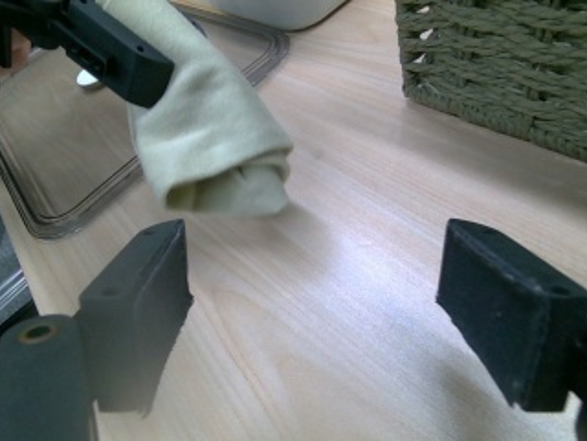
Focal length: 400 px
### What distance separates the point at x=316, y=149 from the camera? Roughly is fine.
About 20cm

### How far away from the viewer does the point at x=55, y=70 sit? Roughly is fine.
About 36cm

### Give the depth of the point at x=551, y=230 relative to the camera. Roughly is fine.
About 14cm

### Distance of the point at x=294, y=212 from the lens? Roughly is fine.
About 18cm

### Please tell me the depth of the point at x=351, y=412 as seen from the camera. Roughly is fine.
About 12cm

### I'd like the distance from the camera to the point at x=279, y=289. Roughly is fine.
About 16cm

